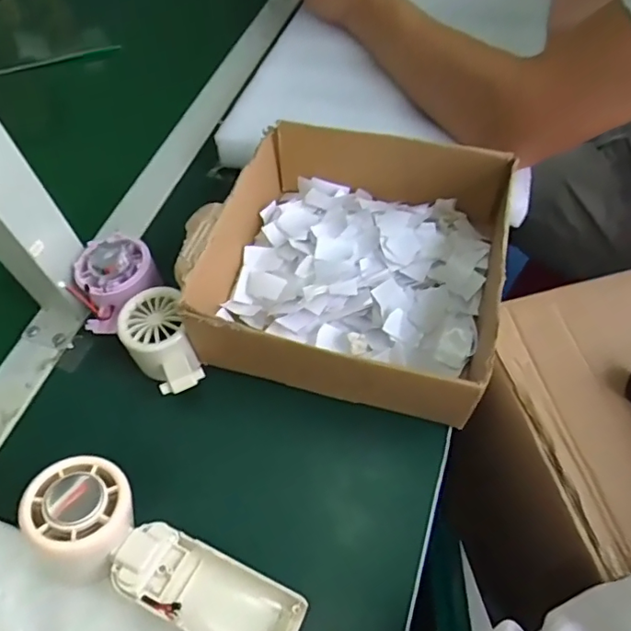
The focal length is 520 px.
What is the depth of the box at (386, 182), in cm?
40.4
